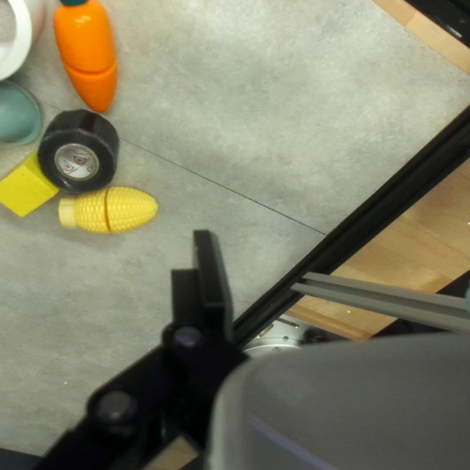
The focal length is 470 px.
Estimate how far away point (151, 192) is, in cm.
39.4
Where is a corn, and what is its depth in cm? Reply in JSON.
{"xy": [111, 210], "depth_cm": 36.7}
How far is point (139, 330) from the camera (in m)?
0.534
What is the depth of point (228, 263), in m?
0.453
